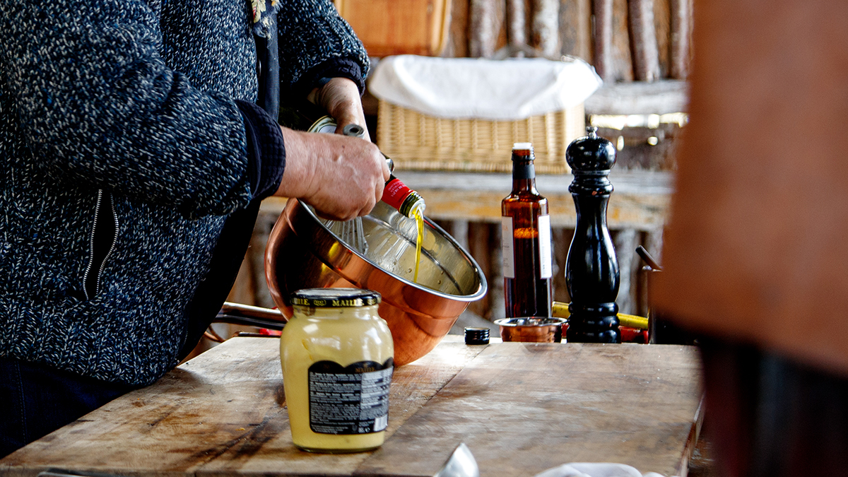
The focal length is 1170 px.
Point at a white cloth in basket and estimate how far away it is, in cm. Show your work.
Location: (482, 85)
Opposite edges: (368, 84), (598, 85)
Span in the image = √((598 − 368)² + (85 − 84)²) = 230 px
Physical span ≈ 50.6 cm
Distance = focal length × physical span / span in the image = 1170 × 50.6 / 230 = 257.4 cm
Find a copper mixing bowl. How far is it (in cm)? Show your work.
Location: (377, 271)
Opposite edges: (268, 237), (480, 297)
Span in the image = √((480 − 268)² + (297 − 237)²) = 220 px
Physical span ≈ 24.6 cm
Distance = focal length × physical span / span in the image = 1170 × 24.6 / 220 = 130.8 cm
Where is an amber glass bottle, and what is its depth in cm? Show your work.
Location: (526, 241)
Opposite edges: (522, 143), (529, 316)
Span in the image = √((529 − 522)² + (316 − 143)²) = 173 px
Physical span ≈ 23.8 cm
Distance = focal length × physical span / span in the image = 1170 × 23.8 / 173 = 161.0 cm
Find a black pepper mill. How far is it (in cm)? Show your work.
Location: (591, 244)
Opposite edges: (589, 127), (593, 341)
Span in the image = √((593 − 589)² + (341 − 127)²) = 214 px
Physical span ≈ 28.2 cm
Distance = focal length × physical span / span in the image = 1170 × 28.2 / 214 = 154.2 cm
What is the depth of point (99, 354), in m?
1.240
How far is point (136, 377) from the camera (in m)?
1.265
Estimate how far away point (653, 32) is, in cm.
290.0
